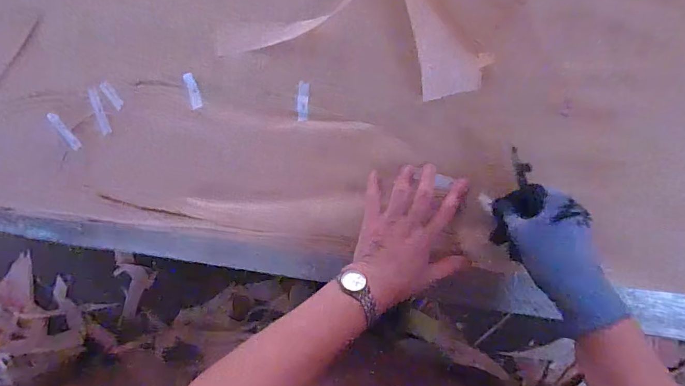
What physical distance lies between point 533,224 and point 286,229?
0.292 m

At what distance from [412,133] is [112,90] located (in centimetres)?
39.1

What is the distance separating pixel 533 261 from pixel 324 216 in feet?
0.817

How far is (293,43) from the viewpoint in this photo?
1.679 ft

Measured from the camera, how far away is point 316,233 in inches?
21.26

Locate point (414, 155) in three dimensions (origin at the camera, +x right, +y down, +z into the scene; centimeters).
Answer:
(8.5, -4.4, 49.7)

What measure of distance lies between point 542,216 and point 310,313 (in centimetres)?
24.2

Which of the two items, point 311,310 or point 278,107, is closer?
point 311,310

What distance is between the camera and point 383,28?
1.595ft

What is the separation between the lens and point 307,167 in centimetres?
53.9

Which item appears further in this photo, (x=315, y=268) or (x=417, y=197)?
(x=315, y=268)

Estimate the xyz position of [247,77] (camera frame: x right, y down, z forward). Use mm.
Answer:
(-118, -142, 521)

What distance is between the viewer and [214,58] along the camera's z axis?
522 millimetres

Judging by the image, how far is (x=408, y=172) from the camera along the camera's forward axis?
490 mm

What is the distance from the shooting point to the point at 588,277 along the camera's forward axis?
1.278 feet

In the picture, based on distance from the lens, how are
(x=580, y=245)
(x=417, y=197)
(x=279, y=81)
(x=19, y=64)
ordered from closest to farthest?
(x=580, y=245) < (x=417, y=197) < (x=279, y=81) < (x=19, y=64)

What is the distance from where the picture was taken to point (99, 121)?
554mm

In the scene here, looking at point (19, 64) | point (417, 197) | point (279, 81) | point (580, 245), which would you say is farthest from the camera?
point (19, 64)

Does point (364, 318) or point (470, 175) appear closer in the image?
point (364, 318)

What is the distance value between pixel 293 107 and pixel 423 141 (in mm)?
168

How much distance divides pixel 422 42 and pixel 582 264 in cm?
28.0

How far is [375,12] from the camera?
1.587 feet

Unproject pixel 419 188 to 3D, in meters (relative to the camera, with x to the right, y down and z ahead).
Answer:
(0.085, -0.005, 0.465)
